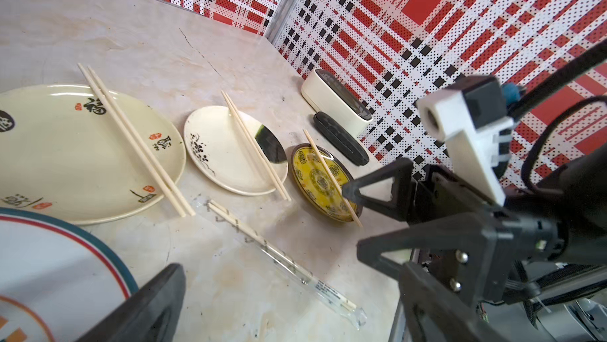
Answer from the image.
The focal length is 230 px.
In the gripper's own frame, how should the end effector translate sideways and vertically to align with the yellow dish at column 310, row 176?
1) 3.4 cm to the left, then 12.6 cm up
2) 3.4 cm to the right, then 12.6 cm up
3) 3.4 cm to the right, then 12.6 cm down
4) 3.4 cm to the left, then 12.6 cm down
3) 3.4 cm to the right, then 12.6 cm down
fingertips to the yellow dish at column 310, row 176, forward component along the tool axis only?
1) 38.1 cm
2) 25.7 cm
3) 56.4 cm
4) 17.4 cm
2) 25.7 cm
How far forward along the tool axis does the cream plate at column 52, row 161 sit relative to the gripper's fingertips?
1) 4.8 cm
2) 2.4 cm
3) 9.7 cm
3) 9.7 cm
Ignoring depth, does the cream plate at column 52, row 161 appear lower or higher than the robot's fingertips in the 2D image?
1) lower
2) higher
2) higher
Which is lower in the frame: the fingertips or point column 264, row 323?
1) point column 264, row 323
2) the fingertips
1) point column 264, row 323
